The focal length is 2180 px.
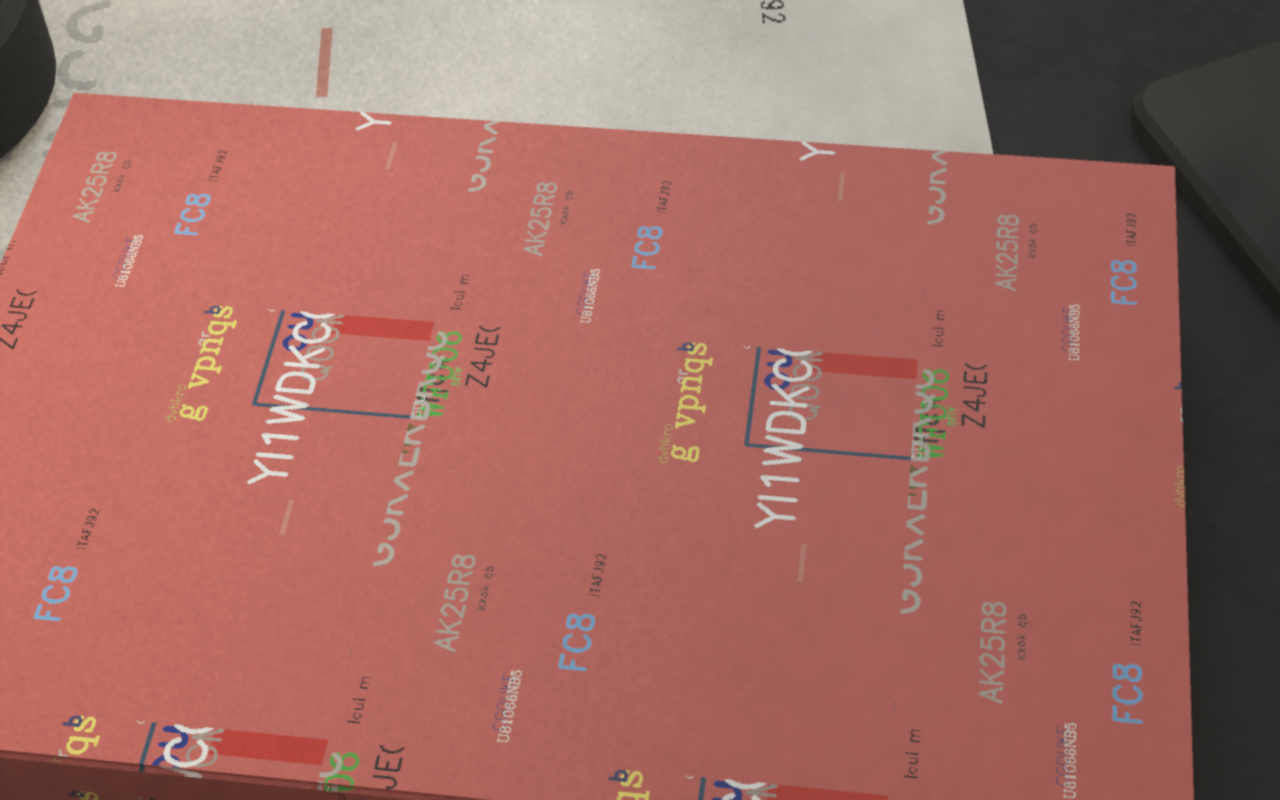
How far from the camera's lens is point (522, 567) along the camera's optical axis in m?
0.409

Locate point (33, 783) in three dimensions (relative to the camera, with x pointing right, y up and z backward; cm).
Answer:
(-11.0, -6.9, -39.5)

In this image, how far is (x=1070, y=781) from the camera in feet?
1.236

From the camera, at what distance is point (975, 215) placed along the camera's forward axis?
0.463m

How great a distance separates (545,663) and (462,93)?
194 mm

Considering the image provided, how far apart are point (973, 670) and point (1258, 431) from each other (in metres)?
0.113

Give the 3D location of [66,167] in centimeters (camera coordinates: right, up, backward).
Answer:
(-12.7, 5.1, -48.2)

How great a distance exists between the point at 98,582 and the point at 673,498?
0.360 ft

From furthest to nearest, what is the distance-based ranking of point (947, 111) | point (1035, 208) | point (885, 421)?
point (947, 111)
point (1035, 208)
point (885, 421)

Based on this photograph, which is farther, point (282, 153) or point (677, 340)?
point (282, 153)

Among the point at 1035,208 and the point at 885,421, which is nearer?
the point at 885,421

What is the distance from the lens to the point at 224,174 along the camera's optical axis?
1.569 feet

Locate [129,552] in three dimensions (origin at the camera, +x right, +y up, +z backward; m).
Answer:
(-0.097, -0.029, -0.415)

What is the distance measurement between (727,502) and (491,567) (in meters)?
0.047

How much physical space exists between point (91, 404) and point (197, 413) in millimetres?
22

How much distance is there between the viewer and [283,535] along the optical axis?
0.416 metres

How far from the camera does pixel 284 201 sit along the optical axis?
1.550ft

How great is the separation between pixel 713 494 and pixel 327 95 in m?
0.182

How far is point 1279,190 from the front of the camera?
19.72 inches

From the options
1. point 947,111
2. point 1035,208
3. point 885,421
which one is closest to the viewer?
point 885,421

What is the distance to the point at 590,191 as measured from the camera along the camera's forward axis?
1.546 ft

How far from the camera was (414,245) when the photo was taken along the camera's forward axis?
46.3cm
